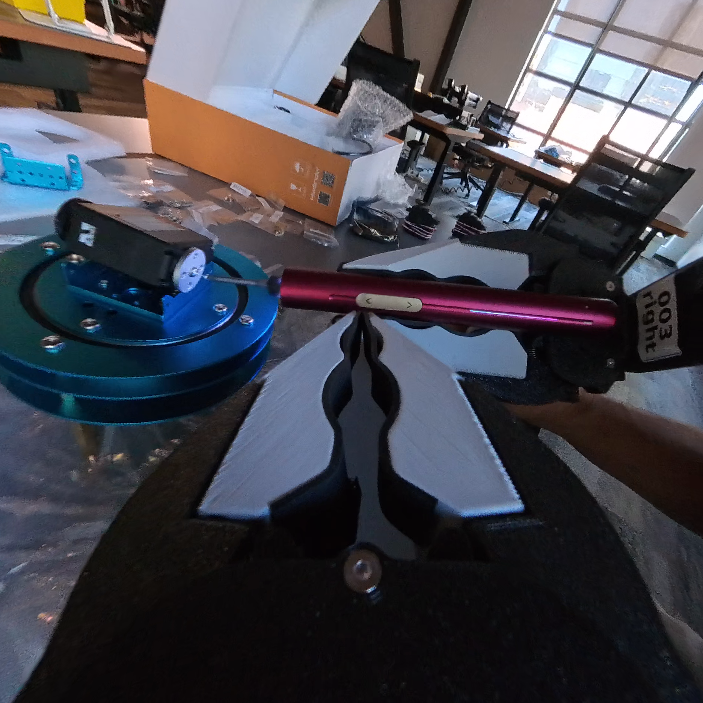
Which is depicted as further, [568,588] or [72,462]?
[72,462]

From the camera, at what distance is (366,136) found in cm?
59.4

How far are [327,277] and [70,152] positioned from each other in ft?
1.355

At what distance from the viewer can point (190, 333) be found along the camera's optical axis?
15.2 centimetres

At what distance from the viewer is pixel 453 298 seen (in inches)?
5.96

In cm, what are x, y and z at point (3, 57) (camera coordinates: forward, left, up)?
(89.9, 86.5, 73.9)

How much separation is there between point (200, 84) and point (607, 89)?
6.468 metres

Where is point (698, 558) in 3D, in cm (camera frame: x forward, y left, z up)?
(112.7, -118.9, -70.5)

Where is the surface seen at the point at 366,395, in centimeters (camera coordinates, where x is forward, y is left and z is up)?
(25.8, -1.3, -3.2)

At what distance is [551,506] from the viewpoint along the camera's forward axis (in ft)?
0.208

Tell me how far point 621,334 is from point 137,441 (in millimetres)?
267

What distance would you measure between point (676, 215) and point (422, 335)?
6453 millimetres

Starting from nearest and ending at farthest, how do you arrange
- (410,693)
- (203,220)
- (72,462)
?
(410,693) < (72,462) < (203,220)

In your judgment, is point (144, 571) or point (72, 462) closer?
point (144, 571)

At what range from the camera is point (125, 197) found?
376mm

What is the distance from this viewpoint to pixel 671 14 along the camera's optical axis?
12.946ft

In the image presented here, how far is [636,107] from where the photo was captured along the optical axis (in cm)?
443.6

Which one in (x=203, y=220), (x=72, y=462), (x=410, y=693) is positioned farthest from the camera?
(x=203, y=220)

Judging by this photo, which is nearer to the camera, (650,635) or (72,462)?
(650,635)

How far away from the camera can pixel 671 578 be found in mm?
1046

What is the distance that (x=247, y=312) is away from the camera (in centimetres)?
17.1

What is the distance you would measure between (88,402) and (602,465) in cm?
34.2

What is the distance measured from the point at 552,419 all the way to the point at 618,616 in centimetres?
24.6
